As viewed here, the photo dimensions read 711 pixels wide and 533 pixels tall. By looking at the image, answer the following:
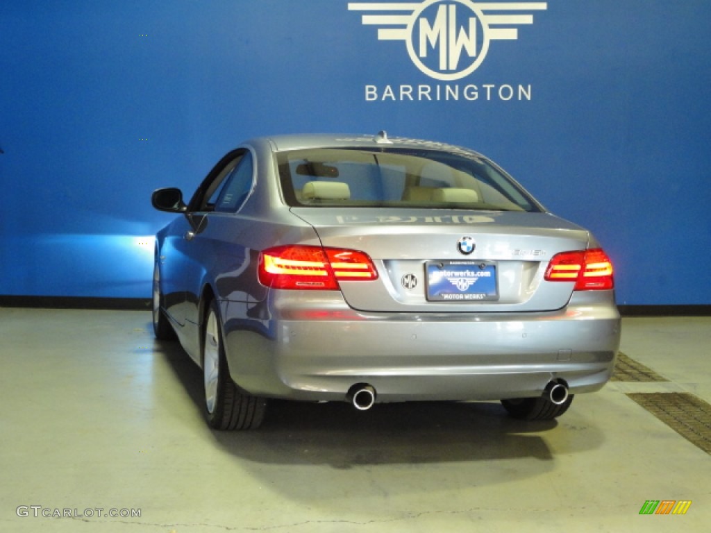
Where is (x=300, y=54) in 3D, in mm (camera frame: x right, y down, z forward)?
(-489, -1905, 8305)

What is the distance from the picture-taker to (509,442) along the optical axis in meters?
4.11

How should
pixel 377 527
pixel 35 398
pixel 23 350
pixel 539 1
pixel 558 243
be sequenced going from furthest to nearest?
pixel 539 1 > pixel 23 350 > pixel 35 398 > pixel 558 243 > pixel 377 527

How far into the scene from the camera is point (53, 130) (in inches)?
328

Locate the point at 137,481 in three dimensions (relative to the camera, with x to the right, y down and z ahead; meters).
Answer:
(-0.81, 0.81, 3.46)

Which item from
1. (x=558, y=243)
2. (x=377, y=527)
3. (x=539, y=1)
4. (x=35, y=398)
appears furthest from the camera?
(x=539, y=1)

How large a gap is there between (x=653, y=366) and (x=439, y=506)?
330 centimetres

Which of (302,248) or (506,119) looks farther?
(506,119)

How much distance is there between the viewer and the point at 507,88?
8.34 m

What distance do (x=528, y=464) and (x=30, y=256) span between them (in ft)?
19.8

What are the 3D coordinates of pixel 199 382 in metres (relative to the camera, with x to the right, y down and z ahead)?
(-0.89, 0.66, 5.27)

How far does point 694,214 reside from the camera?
8406mm

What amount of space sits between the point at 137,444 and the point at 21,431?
0.59 metres

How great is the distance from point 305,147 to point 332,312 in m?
1.20

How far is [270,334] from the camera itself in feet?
11.3

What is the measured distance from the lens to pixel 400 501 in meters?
3.28

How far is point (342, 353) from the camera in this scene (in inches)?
133

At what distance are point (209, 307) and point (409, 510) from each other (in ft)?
4.99

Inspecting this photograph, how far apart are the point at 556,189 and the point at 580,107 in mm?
760

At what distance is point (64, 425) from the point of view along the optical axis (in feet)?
14.0

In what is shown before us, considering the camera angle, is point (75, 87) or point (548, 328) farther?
point (75, 87)

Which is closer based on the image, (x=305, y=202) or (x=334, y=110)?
(x=305, y=202)

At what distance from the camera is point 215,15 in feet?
27.2
